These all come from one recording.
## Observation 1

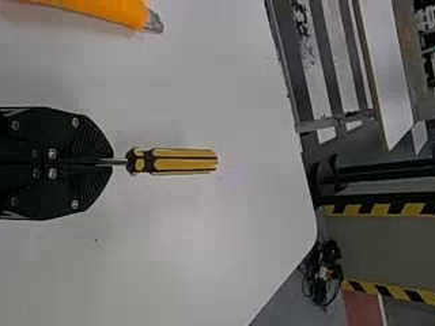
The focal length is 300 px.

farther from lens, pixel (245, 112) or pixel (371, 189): pixel (371, 189)
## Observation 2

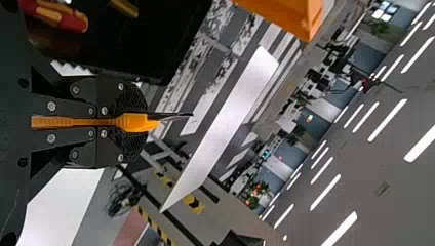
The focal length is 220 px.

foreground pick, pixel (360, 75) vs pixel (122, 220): pixel (122, 220)
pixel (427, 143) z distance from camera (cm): 322.8
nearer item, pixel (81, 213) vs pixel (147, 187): pixel (81, 213)
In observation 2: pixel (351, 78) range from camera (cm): 577.6
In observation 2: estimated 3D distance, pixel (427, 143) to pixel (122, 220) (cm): 449.3
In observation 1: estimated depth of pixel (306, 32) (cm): 253.7
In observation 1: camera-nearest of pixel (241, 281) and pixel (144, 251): pixel (144, 251)
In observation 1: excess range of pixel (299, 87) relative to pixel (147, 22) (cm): 203.3
